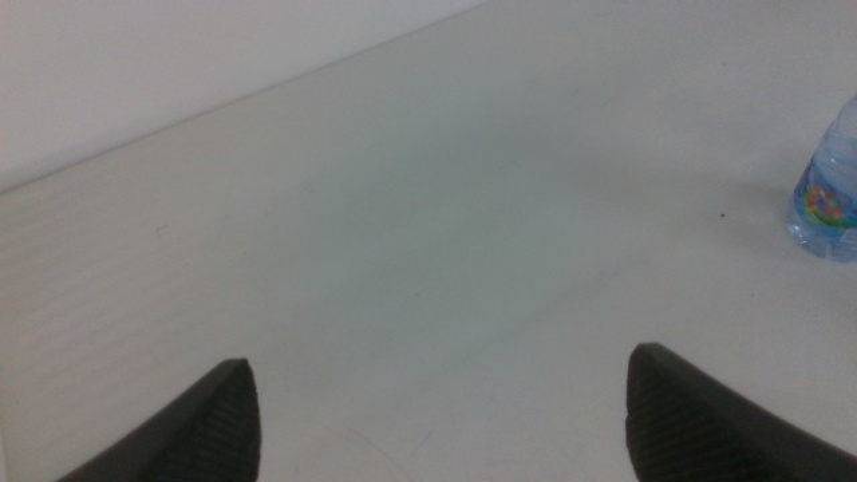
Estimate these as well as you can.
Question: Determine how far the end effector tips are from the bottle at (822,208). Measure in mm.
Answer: ~357 mm

